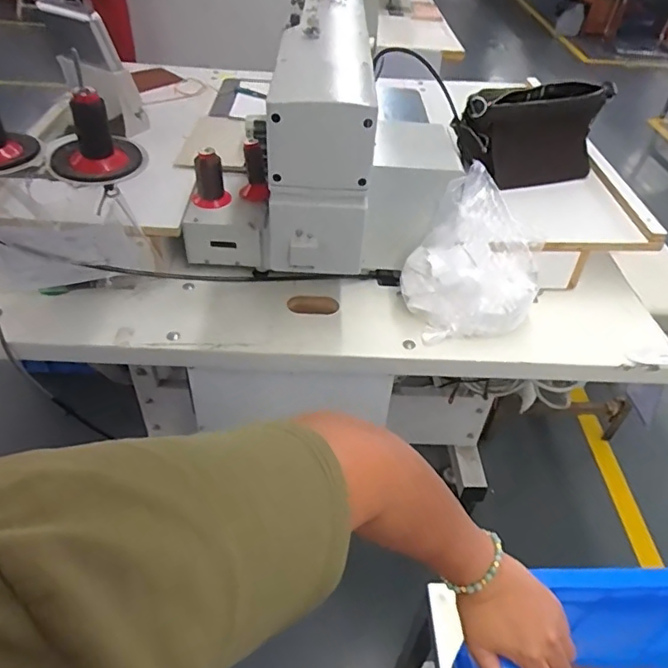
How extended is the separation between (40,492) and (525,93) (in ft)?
3.621

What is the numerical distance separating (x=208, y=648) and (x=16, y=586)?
90 mm

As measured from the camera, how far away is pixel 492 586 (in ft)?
1.609

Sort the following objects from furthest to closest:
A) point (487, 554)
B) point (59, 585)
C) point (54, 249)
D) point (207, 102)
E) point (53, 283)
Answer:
point (207, 102) > point (53, 283) > point (54, 249) > point (487, 554) > point (59, 585)

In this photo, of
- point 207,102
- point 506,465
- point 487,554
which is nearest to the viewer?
point 487,554

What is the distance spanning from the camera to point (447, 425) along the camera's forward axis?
4.420ft

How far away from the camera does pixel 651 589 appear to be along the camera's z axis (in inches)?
21.74

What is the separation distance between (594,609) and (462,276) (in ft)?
1.610

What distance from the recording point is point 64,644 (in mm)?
152

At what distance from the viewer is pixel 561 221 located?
113.7 cm

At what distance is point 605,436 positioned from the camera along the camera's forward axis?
1637 mm

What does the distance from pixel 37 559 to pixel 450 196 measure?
0.817 m

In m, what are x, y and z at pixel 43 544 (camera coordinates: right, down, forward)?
(-0.084, 0.061, 0.158)

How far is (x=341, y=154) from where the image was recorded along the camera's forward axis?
0.703 metres

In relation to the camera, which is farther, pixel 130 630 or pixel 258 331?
pixel 258 331

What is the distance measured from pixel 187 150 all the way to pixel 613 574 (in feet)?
3.263

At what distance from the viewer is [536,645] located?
0.466 meters

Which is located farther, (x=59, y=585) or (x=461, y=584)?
(x=461, y=584)

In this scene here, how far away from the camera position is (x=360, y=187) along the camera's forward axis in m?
0.743

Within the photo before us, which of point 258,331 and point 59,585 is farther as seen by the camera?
point 258,331

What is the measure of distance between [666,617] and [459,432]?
76.5 centimetres

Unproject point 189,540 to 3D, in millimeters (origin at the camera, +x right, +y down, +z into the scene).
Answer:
(-53, 75, 198)

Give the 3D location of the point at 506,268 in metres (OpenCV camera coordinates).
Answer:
(0.283, -0.108, 0.894)
